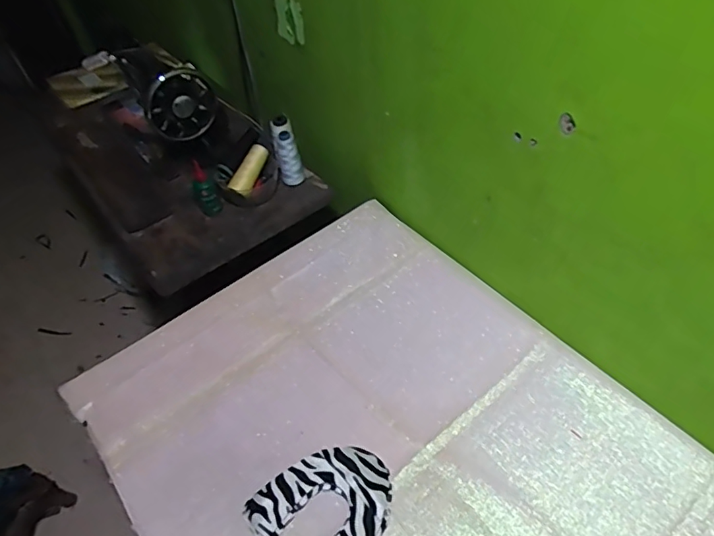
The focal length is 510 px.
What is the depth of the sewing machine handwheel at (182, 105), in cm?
98.0
